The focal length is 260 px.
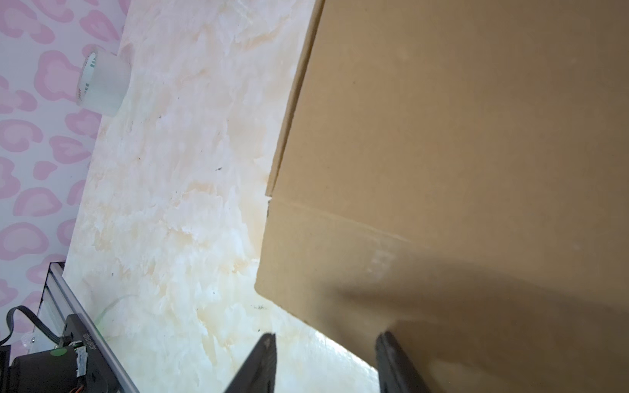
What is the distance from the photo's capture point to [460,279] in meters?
0.081

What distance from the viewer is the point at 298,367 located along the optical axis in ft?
0.542

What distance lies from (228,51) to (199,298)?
23.8cm

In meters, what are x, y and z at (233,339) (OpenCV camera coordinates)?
(-0.064, 0.107, 0.205)

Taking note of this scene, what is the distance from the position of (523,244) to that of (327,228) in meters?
0.068

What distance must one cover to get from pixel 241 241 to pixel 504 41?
0.202 meters

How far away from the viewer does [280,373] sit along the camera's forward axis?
17.3 centimetres

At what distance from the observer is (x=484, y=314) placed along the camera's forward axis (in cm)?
7.7

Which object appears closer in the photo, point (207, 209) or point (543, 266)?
point (543, 266)

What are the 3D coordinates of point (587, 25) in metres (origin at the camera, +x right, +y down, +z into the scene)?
(0.078, -0.046, 0.072)

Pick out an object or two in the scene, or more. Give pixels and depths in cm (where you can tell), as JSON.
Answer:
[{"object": "box", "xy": [476, 130], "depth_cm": 8.4}, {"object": "clear tape roll", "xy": [102, 84]}]

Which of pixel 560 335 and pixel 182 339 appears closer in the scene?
pixel 560 335

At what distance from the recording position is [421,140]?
9.4 cm

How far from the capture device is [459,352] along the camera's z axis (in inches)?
3.16

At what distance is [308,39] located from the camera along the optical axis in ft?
0.442

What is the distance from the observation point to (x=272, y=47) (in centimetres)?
23.7

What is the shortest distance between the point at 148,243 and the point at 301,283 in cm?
28.0
